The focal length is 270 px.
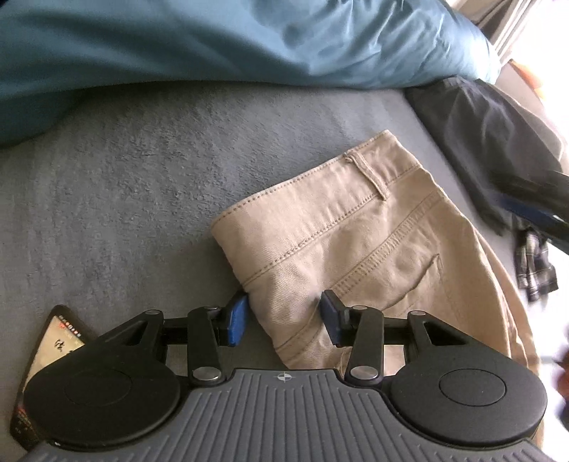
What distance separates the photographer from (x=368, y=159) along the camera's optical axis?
0.209 meters

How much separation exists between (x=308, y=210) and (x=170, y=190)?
99mm

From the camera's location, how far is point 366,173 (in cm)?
20.1

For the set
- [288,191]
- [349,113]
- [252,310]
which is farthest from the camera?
[349,113]

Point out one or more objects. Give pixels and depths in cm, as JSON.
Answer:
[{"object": "grey bed", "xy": [142, 171], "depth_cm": 17.9}]

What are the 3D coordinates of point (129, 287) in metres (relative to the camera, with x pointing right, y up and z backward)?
(-0.100, -0.033, -0.150)

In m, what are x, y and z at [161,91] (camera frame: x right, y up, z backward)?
(-0.116, 0.136, -0.208)

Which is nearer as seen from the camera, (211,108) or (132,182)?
(132,182)

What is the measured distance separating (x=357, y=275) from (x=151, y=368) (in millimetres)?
135

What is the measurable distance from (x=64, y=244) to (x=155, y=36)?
0.154m

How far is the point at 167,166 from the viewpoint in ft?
0.609

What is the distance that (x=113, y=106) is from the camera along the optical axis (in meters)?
0.191

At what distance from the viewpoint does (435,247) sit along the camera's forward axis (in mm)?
188

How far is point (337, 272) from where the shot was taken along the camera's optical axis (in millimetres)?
164

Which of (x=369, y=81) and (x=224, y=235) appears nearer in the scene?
(x=224, y=235)

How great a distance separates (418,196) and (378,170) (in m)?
0.041

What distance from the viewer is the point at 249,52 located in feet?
0.536

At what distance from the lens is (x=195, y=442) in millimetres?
42
